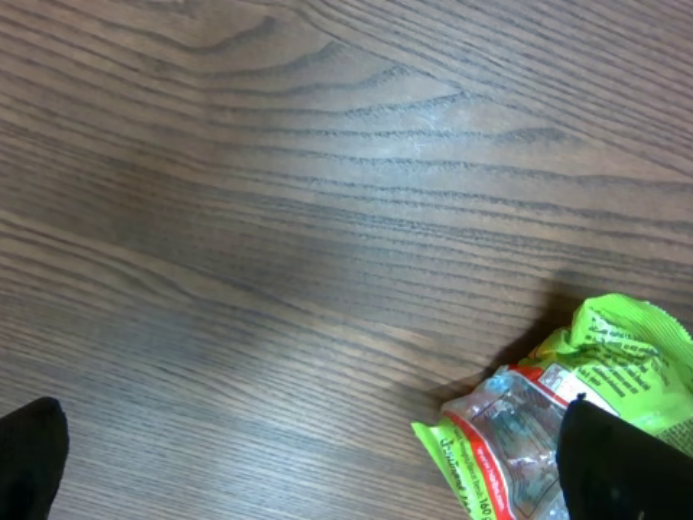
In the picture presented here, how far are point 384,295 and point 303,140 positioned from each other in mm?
86

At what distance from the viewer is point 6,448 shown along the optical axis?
0.07 m

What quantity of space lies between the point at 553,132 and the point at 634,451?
0.626 ft

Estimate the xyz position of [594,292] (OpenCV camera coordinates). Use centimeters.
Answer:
(12.9, 1.7, 25.6)

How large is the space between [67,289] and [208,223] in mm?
78

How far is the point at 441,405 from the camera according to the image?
260 millimetres

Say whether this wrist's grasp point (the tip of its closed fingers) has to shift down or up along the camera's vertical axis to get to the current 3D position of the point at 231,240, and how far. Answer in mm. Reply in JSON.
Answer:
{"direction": "up", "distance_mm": 43}

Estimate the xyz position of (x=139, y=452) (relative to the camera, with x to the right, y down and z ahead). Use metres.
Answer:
(-0.112, 0.104, 0.243)

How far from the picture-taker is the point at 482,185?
0.23 meters

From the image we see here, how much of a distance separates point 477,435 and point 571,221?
4.55 inches

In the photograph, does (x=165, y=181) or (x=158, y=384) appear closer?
(x=165, y=181)

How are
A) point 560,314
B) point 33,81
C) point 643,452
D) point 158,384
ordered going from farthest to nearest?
point 560,314 > point 158,384 > point 33,81 > point 643,452

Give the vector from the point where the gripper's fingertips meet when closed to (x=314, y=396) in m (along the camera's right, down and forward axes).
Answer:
(-0.009, 0.038, 0.154)

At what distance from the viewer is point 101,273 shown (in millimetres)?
218

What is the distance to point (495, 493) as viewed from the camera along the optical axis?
218mm

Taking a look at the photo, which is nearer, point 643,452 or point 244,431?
point 643,452

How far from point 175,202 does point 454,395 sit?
0.18 metres

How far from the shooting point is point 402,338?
9.74 inches

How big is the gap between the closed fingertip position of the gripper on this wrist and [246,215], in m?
0.14

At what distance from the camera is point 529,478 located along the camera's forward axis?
22.3 centimetres

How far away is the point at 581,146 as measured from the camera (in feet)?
0.78

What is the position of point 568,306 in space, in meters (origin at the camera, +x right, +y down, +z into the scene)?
(0.116, 0.025, 0.256)

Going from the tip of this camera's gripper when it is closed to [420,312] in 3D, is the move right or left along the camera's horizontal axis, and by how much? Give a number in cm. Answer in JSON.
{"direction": "right", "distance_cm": 4.7}

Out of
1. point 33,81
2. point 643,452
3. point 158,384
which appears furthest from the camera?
point 158,384

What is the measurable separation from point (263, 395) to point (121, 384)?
2.89 inches

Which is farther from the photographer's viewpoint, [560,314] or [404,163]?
[560,314]

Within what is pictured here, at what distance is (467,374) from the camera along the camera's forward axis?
257 millimetres
